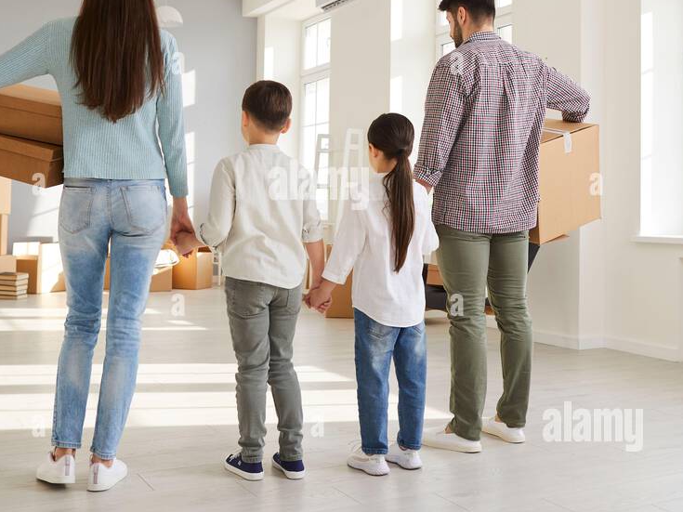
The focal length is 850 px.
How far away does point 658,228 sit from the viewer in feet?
14.5

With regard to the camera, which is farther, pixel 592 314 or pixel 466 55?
pixel 592 314

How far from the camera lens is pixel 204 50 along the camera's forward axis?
28.7 feet

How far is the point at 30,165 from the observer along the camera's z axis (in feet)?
6.79

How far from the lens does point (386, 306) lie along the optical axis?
2199mm

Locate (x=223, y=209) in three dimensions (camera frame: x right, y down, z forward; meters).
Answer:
(-0.29, -0.11, 2.05)

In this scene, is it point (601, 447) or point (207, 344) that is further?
point (207, 344)

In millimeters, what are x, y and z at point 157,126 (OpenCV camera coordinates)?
(-457, -321, 2090)

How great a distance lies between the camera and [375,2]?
6.79m

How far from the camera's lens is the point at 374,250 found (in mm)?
2217

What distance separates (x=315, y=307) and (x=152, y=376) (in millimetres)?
1639

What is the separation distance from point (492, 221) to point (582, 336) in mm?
2271

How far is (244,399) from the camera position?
214 centimetres

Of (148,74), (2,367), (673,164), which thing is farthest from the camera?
(673,164)

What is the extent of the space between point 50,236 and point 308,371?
16.6 ft

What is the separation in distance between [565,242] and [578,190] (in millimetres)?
912

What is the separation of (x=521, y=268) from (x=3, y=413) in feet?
5.86

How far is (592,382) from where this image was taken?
11.8 feet

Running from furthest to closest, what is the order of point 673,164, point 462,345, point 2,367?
point 673,164 → point 2,367 → point 462,345

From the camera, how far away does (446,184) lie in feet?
8.30

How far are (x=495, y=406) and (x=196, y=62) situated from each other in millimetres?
6563

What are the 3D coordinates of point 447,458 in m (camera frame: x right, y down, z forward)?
(0.30, 0.57, 2.43)

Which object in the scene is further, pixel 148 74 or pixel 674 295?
pixel 674 295
